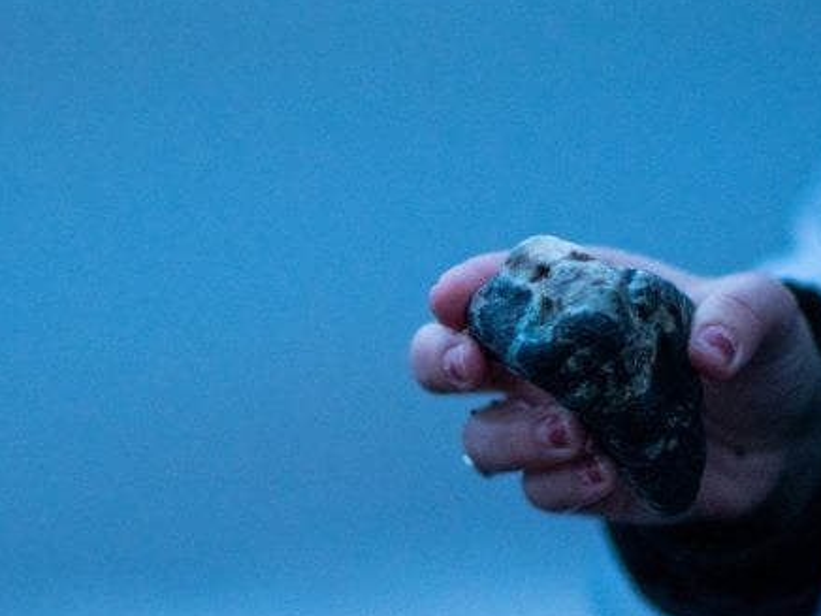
The z-distance from the camera to the rock near [603, 358] is 22.8 in.
The segment joining the point at [675, 347] and the rock near [603, 358] has a length of 1.1 in.
The point at [656, 373] and the point at [467, 308] sit about 2.4 in from each other.
The distance from the camera to the point at [675, 347] is 23.3 in.
From the look of it, the point at [656, 373] is 23.0 in from the camera.
The point at [467, 308] sits 24.1 in from the camera.
